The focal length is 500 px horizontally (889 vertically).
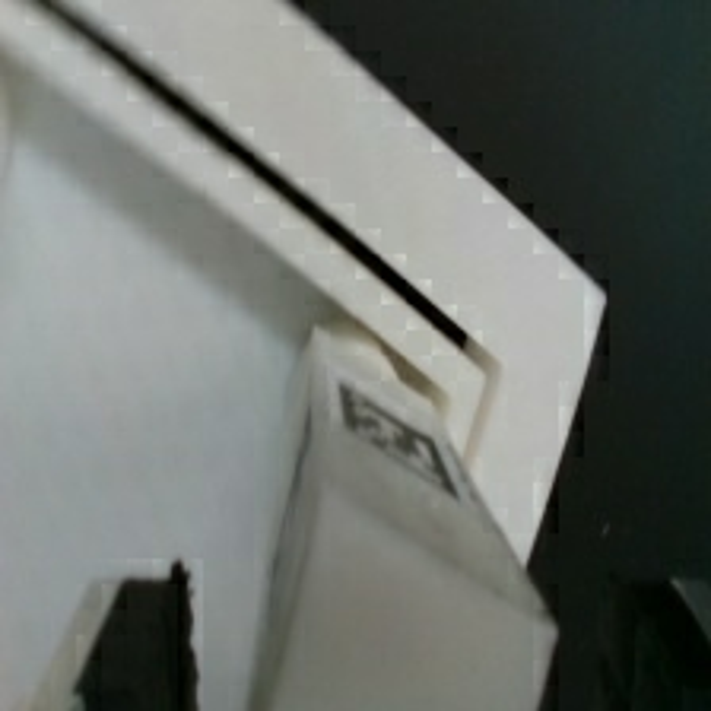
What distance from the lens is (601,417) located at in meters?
0.154

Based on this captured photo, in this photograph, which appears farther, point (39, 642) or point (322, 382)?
point (39, 642)

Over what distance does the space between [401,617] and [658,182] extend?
129mm

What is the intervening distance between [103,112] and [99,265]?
0.106 ft

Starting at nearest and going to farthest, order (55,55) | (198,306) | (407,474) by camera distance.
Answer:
1. (407,474)
2. (55,55)
3. (198,306)

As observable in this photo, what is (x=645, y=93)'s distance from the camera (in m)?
0.147

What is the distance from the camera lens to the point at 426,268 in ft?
0.389

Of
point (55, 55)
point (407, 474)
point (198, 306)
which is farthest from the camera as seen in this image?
point (198, 306)

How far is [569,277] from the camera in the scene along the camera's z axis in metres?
0.121

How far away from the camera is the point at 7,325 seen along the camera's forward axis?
13.8cm

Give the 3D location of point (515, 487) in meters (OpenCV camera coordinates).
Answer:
(0.038, 0.019, 0.124)

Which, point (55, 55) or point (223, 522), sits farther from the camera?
point (223, 522)

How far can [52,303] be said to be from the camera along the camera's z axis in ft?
0.452

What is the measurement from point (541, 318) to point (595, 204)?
0.042 metres

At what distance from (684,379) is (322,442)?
0.442ft

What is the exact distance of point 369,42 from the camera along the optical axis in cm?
14.1

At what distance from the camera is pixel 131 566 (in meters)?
0.146

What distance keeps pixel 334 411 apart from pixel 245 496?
70mm

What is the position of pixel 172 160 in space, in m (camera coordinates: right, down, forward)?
(-0.043, -0.024, 0.115)

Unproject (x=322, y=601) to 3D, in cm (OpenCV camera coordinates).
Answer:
(-0.5, 1.7, 6.1)

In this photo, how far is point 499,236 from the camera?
0.119 metres

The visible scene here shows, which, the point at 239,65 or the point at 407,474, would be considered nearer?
the point at 407,474

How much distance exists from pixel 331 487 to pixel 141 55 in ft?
0.268
